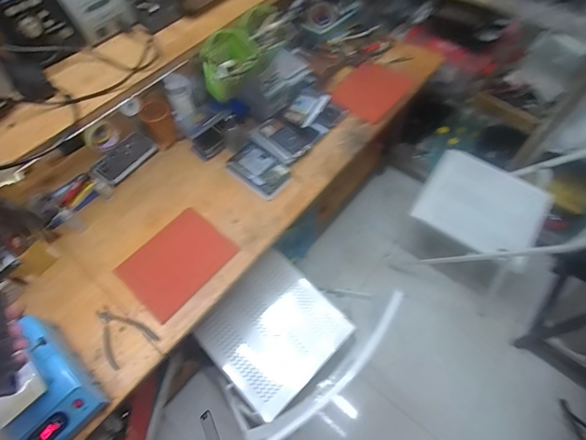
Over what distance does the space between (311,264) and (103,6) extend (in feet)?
3.705

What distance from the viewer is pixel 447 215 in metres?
1.208

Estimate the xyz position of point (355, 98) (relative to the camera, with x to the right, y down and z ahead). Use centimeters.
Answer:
(20.3, -39.3, 109.9)

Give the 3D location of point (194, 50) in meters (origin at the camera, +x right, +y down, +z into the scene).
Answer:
(-0.194, -0.333, 0.668)

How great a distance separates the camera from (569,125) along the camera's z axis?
42.57 inches

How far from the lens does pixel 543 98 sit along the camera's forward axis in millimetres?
1201

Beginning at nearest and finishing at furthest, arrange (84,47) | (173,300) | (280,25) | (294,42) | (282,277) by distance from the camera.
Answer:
(84,47)
(280,25)
(173,300)
(294,42)
(282,277)

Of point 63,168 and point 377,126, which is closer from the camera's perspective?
point 63,168

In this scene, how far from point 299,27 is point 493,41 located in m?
0.677

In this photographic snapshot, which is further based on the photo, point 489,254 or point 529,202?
point 529,202

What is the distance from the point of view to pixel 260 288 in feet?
4.655

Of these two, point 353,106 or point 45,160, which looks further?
point 353,106

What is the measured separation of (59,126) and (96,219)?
1.400ft

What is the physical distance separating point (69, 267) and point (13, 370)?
1.590 ft

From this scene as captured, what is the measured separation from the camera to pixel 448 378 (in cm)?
134.8

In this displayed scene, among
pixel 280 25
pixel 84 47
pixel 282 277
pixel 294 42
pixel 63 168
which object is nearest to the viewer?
pixel 84 47

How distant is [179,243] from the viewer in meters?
0.887

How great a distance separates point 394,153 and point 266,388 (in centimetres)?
131.0

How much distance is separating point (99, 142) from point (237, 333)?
2.746 ft

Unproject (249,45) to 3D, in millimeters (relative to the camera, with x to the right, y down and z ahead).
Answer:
(-93, -375, 731)

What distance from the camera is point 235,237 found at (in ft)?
2.893

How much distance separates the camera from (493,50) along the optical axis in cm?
121.2

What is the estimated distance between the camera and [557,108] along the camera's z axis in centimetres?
108.9
